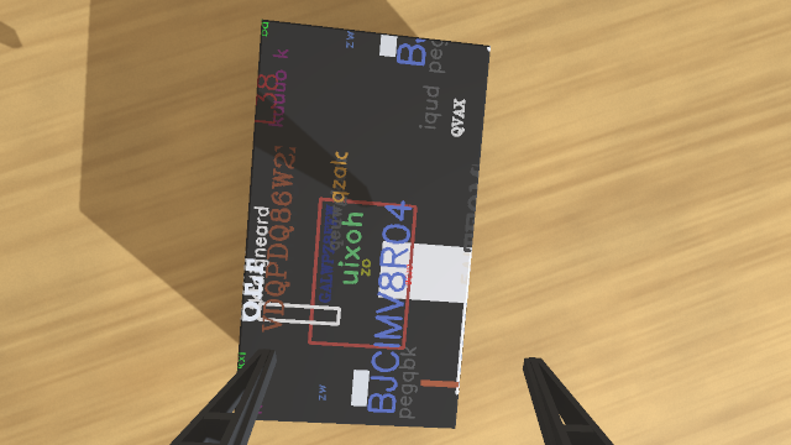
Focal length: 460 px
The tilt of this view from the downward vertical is 6 deg.
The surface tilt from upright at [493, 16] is 90 deg.
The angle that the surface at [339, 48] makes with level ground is 0 deg.
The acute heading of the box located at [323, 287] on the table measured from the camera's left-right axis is 85 deg.
